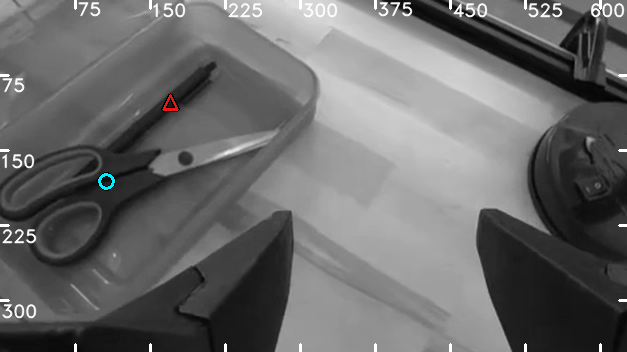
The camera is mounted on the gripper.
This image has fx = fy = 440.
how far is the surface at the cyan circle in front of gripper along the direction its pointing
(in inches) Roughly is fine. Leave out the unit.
7

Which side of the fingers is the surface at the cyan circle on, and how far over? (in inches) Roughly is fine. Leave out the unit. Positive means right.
-7

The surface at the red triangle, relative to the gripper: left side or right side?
left

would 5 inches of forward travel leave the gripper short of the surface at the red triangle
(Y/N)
Y

